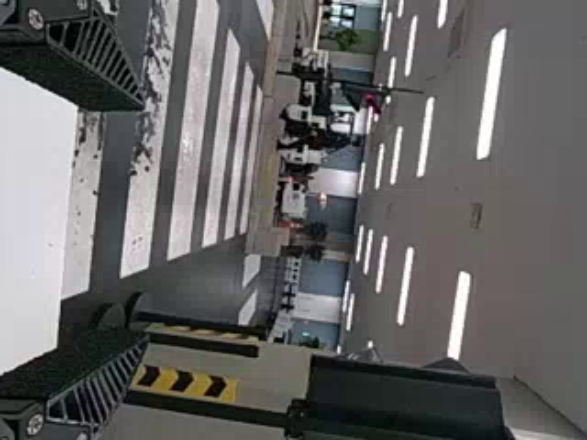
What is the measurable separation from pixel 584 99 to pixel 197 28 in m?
2.765

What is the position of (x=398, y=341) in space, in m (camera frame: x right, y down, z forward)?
(1.681, 1.950, 6.359)

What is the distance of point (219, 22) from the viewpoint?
362.7 cm

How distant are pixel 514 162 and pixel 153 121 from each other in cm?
287.1

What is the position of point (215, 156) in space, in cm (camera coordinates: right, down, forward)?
(-79.6, -64.6, 406.4)

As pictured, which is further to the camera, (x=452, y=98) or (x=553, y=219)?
(x=452, y=98)

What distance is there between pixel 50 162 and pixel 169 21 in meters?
2.410

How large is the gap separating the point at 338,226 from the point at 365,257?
127.22 inches

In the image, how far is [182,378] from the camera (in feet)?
7.304

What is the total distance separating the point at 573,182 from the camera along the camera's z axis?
8.266 ft

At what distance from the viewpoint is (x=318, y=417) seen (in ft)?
4.770

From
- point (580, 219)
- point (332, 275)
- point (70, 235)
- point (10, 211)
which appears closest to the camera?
point (10, 211)

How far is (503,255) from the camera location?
3313mm

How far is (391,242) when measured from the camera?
26.338 feet

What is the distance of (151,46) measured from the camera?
2369 millimetres

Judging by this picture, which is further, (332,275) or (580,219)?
(332,275)

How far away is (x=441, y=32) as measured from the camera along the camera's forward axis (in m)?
6.178

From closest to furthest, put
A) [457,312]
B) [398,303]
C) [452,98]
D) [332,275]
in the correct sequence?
[457,312]
[452,98]
[398,303]
[332,275]

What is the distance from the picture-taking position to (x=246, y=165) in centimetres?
572.4

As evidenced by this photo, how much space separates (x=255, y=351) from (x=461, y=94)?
4237mm

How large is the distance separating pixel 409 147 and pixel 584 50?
15.608 ft

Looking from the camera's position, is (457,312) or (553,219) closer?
(553,219)

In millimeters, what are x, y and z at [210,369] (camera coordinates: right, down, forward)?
(-499, 894, 2375)
